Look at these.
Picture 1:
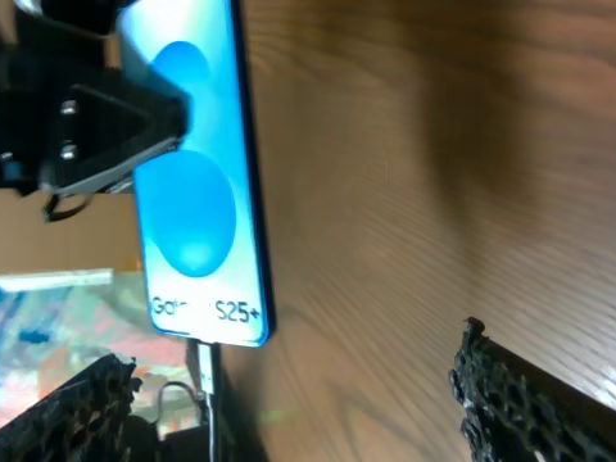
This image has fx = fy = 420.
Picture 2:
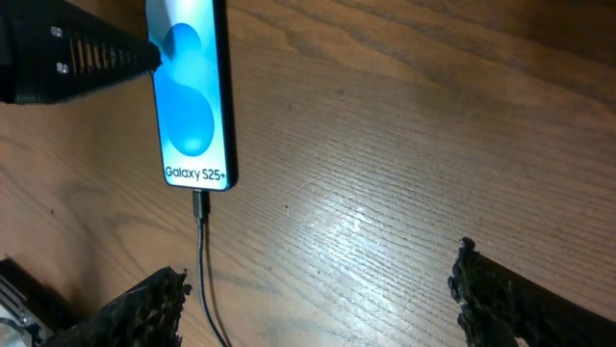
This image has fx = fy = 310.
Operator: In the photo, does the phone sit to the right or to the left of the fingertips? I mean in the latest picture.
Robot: left
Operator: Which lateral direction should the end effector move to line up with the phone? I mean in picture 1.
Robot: left
